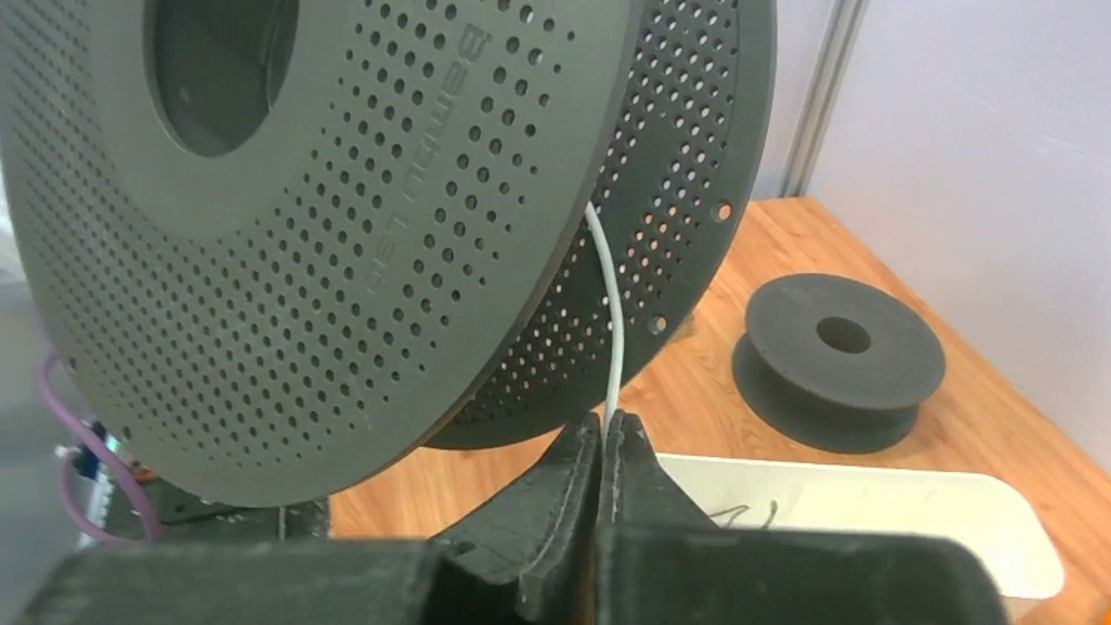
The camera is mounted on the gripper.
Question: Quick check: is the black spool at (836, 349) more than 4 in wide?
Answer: Yep

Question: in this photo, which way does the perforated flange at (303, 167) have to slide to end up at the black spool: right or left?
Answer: Right

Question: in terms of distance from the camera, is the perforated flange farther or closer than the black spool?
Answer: Closer

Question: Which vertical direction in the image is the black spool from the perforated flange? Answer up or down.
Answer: Down

